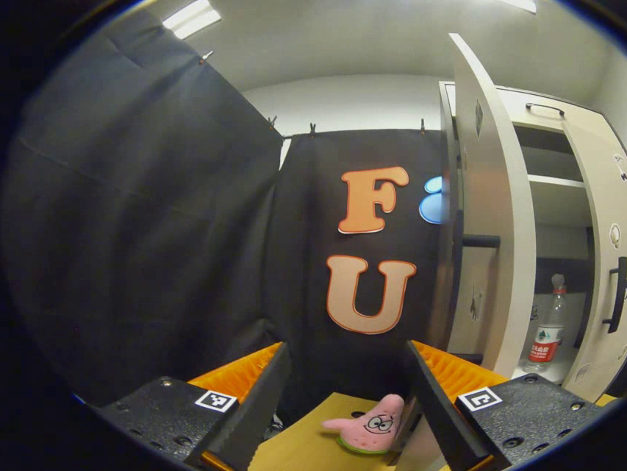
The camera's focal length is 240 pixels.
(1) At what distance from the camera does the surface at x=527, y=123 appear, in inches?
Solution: Approximately 11.4 inches.
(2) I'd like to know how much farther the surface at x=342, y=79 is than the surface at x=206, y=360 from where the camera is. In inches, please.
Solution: Approximately 47.2 inches.
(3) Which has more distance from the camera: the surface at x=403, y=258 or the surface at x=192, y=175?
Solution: The surface at x=403, y=258.
